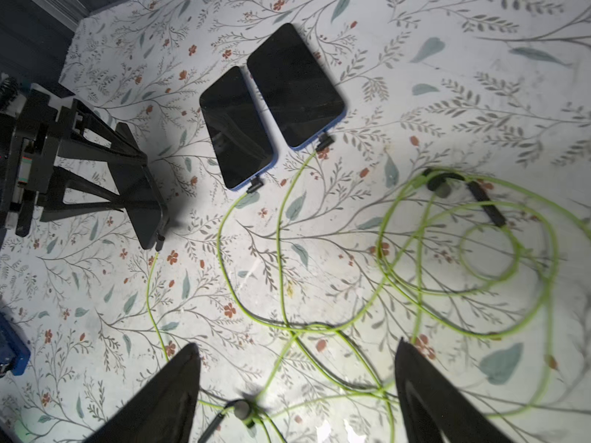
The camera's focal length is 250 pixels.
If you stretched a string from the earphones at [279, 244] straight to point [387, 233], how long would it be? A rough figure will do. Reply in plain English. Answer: 11 cm or so.
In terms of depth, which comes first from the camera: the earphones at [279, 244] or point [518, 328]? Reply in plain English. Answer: Point [518, 328] is closer to the camera.
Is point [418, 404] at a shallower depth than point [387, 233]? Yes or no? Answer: yes
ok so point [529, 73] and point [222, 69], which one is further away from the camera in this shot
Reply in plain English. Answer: Point [222, 69] is farther.
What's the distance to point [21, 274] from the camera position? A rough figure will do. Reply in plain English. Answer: The depth is 44 cm.
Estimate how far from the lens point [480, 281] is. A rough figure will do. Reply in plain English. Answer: The camera is 18 cm from point [480, 281].
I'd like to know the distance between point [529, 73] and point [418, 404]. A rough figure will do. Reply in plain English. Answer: roughly 25 cm
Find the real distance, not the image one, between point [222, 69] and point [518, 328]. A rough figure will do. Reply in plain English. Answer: Roughly 41 cm in a straight line.
